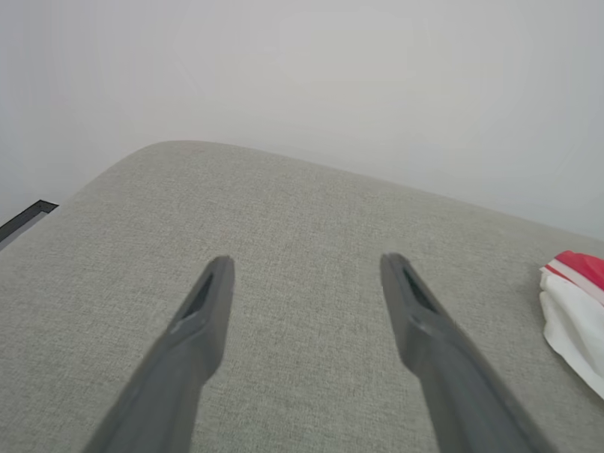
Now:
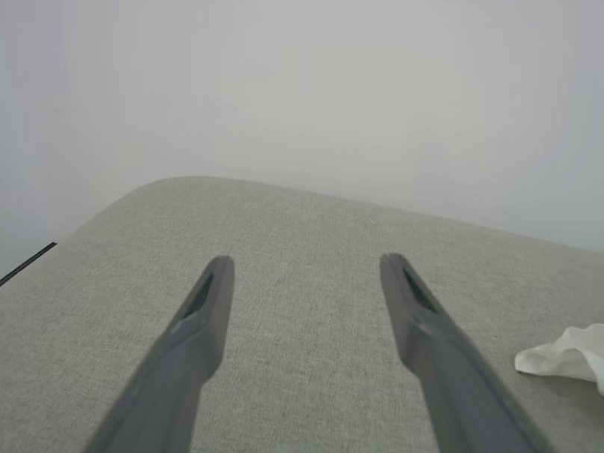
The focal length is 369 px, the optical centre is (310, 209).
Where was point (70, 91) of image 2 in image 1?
[64, 44]
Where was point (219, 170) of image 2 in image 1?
[216, 135]
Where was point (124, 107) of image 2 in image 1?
[120, 65]
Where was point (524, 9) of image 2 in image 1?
out of view
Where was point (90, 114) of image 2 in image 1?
[84, 70]
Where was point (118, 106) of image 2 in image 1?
[114, 63]
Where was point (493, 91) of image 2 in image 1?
[489, 75]
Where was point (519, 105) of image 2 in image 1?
[513, 90]
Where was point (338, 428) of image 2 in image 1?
[345, 375]
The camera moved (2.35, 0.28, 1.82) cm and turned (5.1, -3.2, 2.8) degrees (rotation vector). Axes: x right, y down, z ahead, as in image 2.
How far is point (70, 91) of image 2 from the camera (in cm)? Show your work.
Same point in image 1: (64, 44)
Lens distortion: too large to triangulate
Estimated depth ≈ 56.3 cm
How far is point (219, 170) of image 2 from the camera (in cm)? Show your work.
Same point in image 1: (216, 135)
Lens distortion: small
Corrected for the turn = (216, 135) rotated by (-5.1, 3.2, -2.8) degrees = (236, 173)
Parallax in x = 236 - 219 = 17 px
Pixels from centre = 236 - 310 = -74 px
Depth = (focal length × move right - pixels from centre × move ahead) / parallax = (369 × 2.35 - (-74) × 1.82) / 17 = (867.15 - (-134.68)) / 17 = 1001.83 / 17 = 58.9 cm
